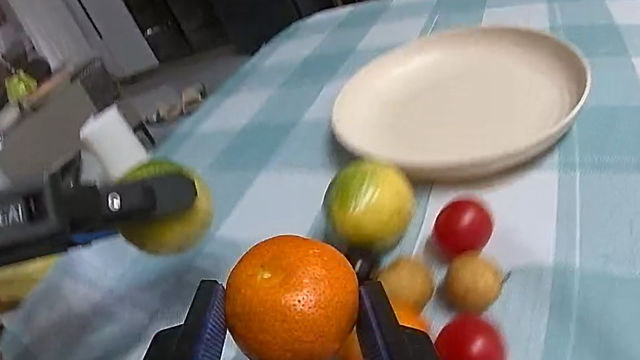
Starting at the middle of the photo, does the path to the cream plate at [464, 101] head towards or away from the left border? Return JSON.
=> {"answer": "away from"}
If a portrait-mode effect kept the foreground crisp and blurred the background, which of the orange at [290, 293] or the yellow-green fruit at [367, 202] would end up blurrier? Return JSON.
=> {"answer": "the yellow-green fruit"}
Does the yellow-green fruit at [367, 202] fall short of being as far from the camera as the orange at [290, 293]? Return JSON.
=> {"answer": "no"}
